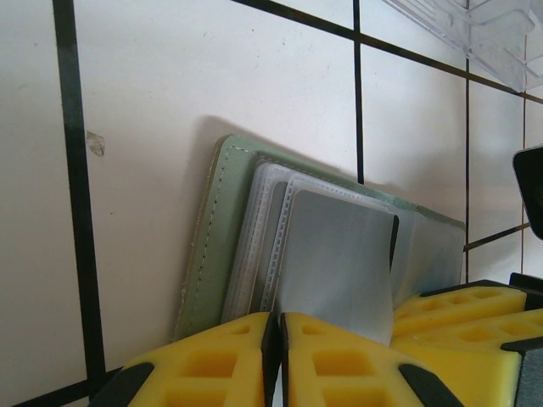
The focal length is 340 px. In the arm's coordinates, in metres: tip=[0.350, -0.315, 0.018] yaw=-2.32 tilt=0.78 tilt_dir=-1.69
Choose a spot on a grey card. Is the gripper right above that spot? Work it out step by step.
Grey card: pixel (334, 277)
Where the gripper would land: (274, 327)
Offset right in the picture ≈ 0.023 m
Offset up in the picture ≈ 0.010 m
Picture right, in the arm's axes = (cos(yaw), sin(yaw)) = (cos(-2.32), sin(-2.32)) = (-0.681, -0.732)
Picture up, in the arm's axes = (-sin(yaw), cos(yaw)) = (0.732, -0.681)
Move = offset right * picture right + offset up * picture up = 0.023 * (-0.681, -0.732) + 0.010 * (0.732, -0.681) = (-0.008, -0.024) m
Goal = tip + move = (0.350, -0.315) + (-0.008, -0.024) = (0.342, -0.339) m
Distance to move = sqrt((-0.008)^2 + (-0.024)^2) = 0.025 m
Lined up (within 0.02 m)? 0.025 >= 0.02, so no
